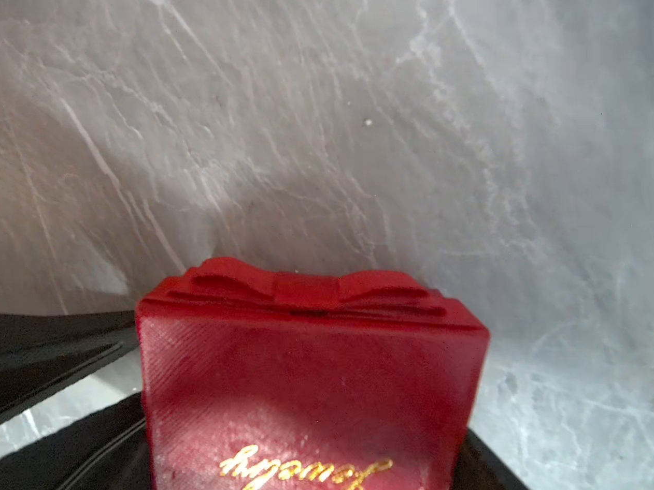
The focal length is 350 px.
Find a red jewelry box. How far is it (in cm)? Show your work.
Location: (311, 380)
Edges: (145, 412), (469, 412)
Size in pixels = 469 - 145 = 324 px
True size ~ 8.1 cm
Depth = focal length * true size / size in pixels = 350 * 8.1 / 324 = 8.8 cm
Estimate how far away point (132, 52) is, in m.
0.113
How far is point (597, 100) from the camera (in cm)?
9.9
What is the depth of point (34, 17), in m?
0.114
